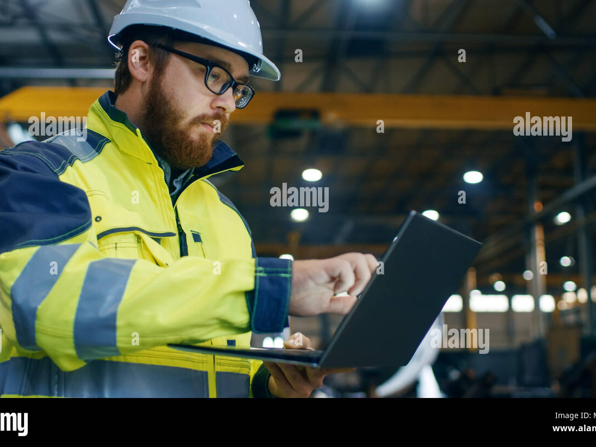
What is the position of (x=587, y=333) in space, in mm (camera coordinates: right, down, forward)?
(5634, 2139, 11276)

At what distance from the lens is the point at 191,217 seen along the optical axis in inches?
51.9

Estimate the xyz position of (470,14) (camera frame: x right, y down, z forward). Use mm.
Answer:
(2507, -3037, 8424)

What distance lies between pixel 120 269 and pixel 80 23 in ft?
25.0

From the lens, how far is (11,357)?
0.98m

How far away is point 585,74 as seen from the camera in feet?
33.2

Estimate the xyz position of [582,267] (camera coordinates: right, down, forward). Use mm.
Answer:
(5378, 833, 10948)

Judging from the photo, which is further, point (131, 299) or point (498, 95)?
point (498, 95)

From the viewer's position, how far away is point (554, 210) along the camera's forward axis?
11.6 meters

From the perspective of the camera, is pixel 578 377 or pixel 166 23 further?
pixel 578 377

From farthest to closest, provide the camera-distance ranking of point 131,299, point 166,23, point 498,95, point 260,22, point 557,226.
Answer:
point 557,226 > point 498,95 > point 260,22 > point 166,23 > point 131,299

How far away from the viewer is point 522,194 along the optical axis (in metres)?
15.7

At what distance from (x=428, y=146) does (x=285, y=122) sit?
6.57 metres

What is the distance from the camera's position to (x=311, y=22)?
804 centimetres

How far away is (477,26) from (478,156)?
5093 mm

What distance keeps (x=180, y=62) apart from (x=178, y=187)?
11.6 inches

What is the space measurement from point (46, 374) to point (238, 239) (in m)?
0.60

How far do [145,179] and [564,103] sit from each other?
316 inches

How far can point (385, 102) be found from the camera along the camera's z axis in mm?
7896

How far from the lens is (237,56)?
1.26m

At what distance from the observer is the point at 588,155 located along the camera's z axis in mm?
13835

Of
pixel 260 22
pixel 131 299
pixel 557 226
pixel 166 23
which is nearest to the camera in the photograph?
pixel 131 299
